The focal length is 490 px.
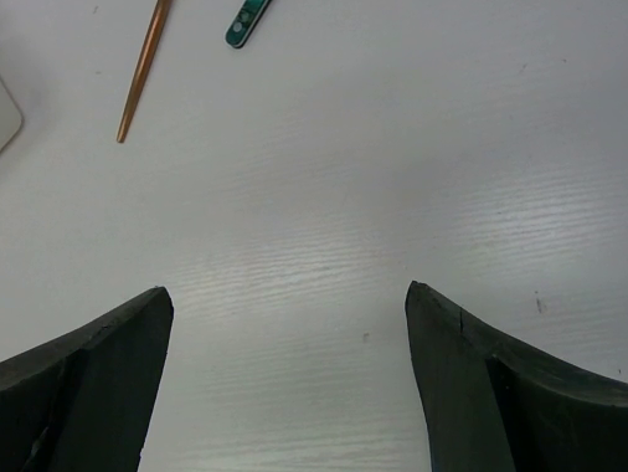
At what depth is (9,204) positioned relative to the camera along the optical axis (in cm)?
37.1

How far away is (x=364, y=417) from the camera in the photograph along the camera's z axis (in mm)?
272

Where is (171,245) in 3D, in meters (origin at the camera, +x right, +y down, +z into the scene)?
(-0.094, 0.006, 0.321)

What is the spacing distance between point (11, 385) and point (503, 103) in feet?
0.851

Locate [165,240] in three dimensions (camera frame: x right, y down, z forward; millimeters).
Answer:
(-98, 3, 323)

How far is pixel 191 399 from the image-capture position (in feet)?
1.005

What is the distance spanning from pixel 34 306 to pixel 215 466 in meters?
0.179

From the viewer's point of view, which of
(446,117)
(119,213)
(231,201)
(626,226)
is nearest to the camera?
(626,226)

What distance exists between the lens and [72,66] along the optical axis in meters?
0.364

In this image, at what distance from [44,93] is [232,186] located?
0.605ft

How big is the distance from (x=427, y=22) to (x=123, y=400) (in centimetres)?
25.9

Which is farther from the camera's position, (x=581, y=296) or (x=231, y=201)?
(x=231, y=201)

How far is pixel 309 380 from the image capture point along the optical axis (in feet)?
0.930

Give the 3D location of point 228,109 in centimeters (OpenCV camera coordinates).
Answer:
(-5.5, -8.2, 31.8)

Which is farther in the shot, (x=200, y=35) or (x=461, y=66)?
(x=200, y=35)

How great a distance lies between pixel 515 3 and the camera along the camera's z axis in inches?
10.54

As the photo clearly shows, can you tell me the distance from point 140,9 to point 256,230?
189 mm

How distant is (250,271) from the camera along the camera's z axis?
30.2cm

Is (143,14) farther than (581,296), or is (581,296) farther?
(143,14)

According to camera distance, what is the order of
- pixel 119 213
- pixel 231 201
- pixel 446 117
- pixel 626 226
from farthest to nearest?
pixel 119 213
pixel 231 201
pixel 446 117
pixel 626 226

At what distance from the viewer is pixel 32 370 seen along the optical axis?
8.3cm

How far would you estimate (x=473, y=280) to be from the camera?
10.28 inches

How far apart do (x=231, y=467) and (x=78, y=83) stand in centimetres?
29.1
